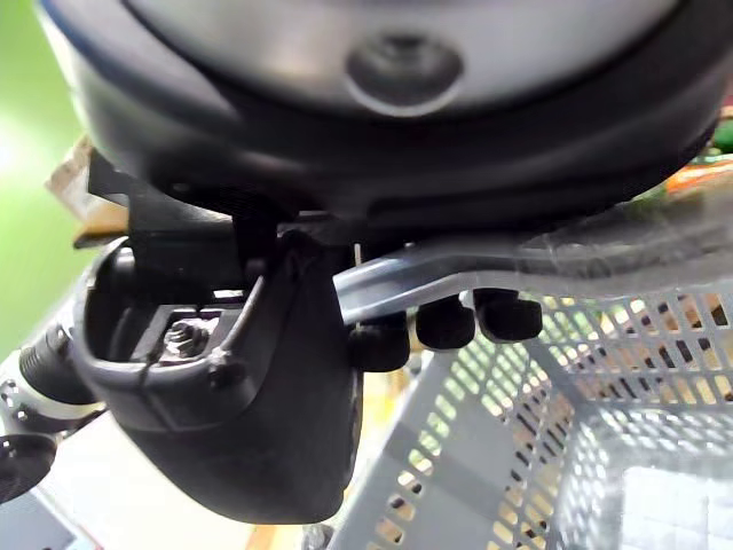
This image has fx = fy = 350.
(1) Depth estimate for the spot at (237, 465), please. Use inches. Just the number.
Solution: 2.6
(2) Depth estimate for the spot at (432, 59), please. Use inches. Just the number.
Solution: 1.7
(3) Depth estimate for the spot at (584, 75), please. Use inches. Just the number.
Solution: 1.8
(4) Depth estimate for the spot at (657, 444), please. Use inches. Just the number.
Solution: 10.3
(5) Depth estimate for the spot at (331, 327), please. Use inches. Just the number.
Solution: 3.4
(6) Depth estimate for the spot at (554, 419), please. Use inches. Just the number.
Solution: 11.6
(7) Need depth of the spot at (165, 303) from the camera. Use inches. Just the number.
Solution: 2.6
